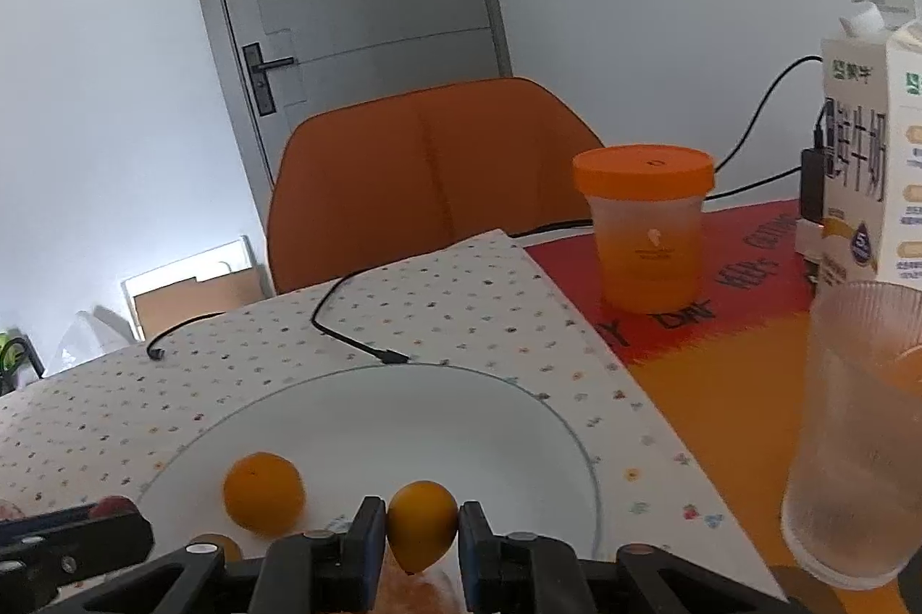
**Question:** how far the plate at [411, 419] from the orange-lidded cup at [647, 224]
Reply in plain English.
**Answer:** The distance separating the plate and the orange-lidded cup is roughly 199 mm.

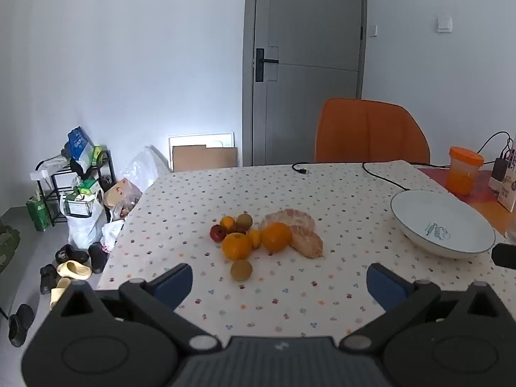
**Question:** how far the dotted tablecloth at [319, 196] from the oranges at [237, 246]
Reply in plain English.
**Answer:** The distance separating the dotted tablecloth and the oranges is roughly 241 mm.

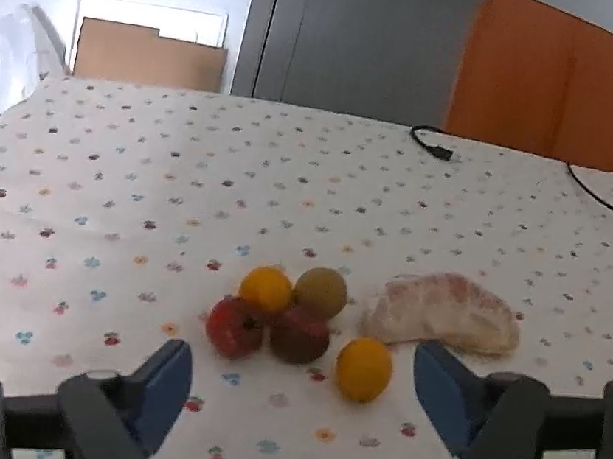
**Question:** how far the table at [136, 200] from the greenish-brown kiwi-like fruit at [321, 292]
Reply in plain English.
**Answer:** The distance separating the table and the greenish-brown kiwi-like fruit is roughly 126 mm.

